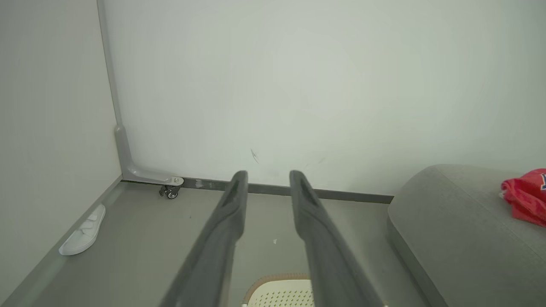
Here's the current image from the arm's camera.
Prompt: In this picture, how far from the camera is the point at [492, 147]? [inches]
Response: 31.6

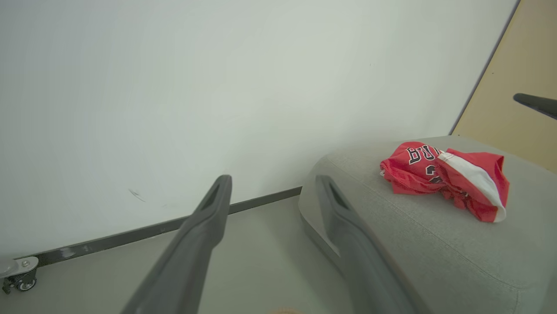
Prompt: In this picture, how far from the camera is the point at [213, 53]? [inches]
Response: 20.5

